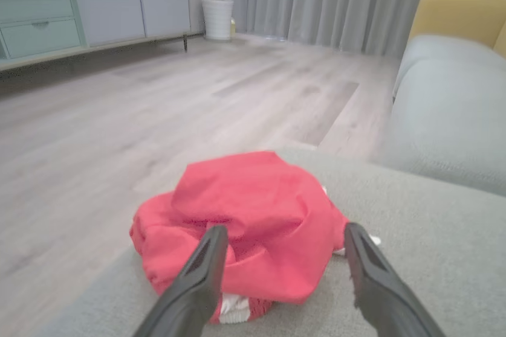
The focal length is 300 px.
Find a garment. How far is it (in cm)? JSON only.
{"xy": [244, 192], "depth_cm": 21.5}
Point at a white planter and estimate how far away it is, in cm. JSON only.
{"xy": [217, 6], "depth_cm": 282.7}
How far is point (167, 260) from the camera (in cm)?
19.4
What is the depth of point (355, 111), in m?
1.674
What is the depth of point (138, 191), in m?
0.911
